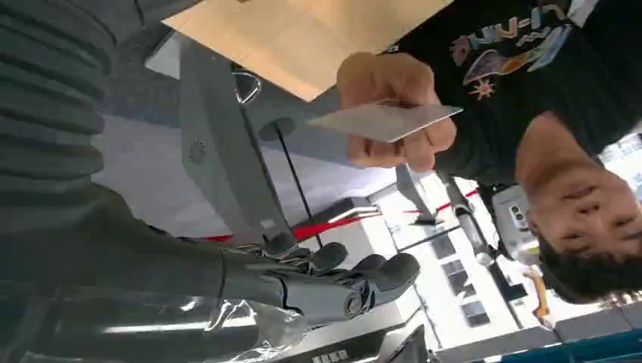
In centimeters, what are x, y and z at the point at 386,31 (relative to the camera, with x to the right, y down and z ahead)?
(12.0, -28.2, 60.3)

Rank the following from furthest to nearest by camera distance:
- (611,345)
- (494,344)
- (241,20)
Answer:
1. (494,344)
2. (611,345)
3. (241,20)

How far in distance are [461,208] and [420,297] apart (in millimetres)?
4150

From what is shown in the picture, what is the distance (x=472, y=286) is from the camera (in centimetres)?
527.4

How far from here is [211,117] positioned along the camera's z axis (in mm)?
1248

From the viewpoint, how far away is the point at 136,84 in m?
1.573

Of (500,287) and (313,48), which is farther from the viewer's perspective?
(500,287)

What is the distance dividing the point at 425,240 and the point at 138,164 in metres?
4.858

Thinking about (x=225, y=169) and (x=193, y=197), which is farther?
(x=193, y=197)

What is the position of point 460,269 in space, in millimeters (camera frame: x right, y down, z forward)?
(2307, 1429, 5410)

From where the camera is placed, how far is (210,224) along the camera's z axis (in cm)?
392.8

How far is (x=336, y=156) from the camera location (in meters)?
3.595

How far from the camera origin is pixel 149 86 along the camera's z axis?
1.624m

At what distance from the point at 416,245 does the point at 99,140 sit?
16.841ft

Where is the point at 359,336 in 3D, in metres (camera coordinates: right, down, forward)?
(0.616, 2.448, 5.228)

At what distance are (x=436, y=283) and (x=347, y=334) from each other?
1718 millimetres

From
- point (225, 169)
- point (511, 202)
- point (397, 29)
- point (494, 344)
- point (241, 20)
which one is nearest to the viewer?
point (241, 20)

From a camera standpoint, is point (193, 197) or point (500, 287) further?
point (500, 287)

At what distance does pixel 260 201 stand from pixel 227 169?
0.550 feet

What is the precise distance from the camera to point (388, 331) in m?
5.046

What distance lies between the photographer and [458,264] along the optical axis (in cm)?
544.1

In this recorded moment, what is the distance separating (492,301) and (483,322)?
361mm

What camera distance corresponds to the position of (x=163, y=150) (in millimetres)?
2165
